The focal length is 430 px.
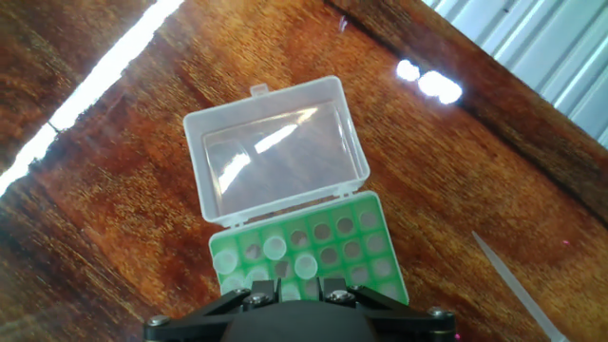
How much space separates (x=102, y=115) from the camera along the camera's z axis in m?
0.437

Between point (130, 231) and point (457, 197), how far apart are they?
0.333 meters

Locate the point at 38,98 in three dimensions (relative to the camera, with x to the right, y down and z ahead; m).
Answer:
(-0.271, -0.070, 0.436)

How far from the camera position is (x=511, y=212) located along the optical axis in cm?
43.8

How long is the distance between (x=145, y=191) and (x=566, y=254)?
432mm

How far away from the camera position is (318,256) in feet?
0.982

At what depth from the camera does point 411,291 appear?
0.434 meters

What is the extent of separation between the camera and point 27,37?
1.436 feet

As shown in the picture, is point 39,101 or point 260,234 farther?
point 39,101

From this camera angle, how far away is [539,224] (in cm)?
43.9

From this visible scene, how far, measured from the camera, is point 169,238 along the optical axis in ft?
1.421

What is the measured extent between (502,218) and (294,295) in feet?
0.833

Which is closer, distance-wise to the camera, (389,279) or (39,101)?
(389,279)

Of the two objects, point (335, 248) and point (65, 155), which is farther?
point (65, 155)

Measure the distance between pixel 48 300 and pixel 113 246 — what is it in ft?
0.271

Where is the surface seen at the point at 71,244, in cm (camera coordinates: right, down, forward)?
(-23.5, 7.8, 43.2)

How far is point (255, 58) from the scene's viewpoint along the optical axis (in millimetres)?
441

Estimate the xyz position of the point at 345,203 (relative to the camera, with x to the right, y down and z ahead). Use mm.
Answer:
(27, 26, 303)

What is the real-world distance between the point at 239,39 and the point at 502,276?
1.179ft

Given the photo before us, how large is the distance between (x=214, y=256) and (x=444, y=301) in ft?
0.855

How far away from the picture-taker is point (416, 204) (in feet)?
1.437
